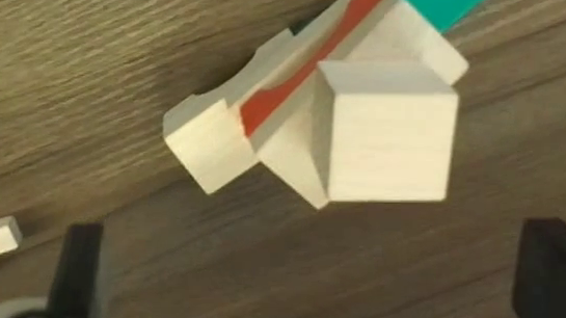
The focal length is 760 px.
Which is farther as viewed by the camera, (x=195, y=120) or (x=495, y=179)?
(x=495, y=179)

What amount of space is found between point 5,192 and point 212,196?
0.089m

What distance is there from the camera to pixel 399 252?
35.3 centimetres

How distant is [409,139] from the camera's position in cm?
19.7

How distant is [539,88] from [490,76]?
0.022m

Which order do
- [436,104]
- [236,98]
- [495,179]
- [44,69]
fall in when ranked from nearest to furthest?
[436,104]
[236,98]
[44,69]
[495,179]

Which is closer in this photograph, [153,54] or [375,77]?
[375,77]

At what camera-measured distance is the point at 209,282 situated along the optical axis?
347 mm

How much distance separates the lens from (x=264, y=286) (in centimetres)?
35.2

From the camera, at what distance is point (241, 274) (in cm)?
34.8

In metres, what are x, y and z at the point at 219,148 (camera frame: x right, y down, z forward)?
(-0.024, -0.004, 0.287)

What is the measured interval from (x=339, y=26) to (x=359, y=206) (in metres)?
0.117

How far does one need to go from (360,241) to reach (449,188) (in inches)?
1.75

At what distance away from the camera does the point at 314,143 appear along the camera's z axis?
22.2 cm

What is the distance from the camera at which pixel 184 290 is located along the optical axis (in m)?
0.347

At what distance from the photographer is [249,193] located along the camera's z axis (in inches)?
13.05

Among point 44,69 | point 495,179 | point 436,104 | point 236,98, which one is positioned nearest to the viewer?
point 436,104

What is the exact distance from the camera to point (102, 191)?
0.321 metres

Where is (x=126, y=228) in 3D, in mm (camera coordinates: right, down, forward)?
(-69, 30, 330)

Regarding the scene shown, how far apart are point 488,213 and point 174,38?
0.522 feet

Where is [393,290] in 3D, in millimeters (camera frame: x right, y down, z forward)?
(50, 61, 362)

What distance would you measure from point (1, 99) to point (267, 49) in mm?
109

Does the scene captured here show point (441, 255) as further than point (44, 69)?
Yes
